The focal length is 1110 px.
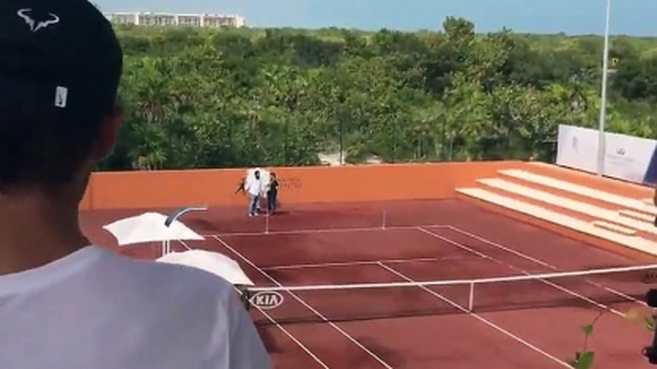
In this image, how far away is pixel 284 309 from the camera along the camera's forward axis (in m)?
16.0

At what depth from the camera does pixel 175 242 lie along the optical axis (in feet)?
67.8

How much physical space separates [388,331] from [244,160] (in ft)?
54.5

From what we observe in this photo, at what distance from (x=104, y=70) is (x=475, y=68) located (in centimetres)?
4354

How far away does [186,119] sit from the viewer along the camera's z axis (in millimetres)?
31238

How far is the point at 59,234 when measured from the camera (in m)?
1.27

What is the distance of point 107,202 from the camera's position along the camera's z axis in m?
25.6

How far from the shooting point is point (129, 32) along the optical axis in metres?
49.7

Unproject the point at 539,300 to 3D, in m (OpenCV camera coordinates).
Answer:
(3.24, 1.78, 17.01)

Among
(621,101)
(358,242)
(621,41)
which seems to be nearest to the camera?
(358,242)

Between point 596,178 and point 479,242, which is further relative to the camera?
point 596,178

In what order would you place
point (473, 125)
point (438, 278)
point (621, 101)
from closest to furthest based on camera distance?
point (438, 278)
point (473, 125)
point (621, 101)

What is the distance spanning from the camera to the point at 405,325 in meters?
15.2

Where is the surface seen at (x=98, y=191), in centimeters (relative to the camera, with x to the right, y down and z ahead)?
(-529, 16, 2542)

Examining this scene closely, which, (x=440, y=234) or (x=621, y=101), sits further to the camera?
(x=621, y=101)

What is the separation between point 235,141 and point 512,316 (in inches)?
634

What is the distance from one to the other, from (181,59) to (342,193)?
12.6 metres

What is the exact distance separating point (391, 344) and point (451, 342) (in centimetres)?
83

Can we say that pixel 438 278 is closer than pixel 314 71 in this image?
Yes

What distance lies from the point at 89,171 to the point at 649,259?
2107 cm

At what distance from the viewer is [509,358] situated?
1382 cm

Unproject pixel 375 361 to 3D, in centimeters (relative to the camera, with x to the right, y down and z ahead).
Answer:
(57, 215, 1342)

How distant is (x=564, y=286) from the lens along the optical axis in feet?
59.6
